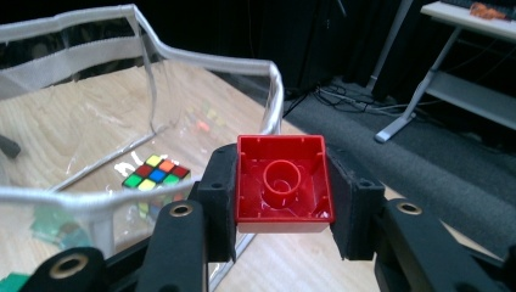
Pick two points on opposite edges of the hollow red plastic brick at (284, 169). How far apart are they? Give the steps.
Actual span ≈ 3.5 cm
Opposite edges: (284, 135), (284, 231)
Span in pixels = 231 − 135 = 96 px
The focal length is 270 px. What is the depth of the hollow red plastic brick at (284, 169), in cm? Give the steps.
Distance = focal length × actual span / span in pixels = 270 × 3.5 / 96 = 9.8 cm
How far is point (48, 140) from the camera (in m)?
0.410
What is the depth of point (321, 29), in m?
1.539
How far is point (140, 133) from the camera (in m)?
0.445
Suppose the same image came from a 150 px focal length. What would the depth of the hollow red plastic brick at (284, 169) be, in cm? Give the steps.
Distance = focal length × actual span / span in pixels = 150 × 3.5 / 96 = 5.5 cm
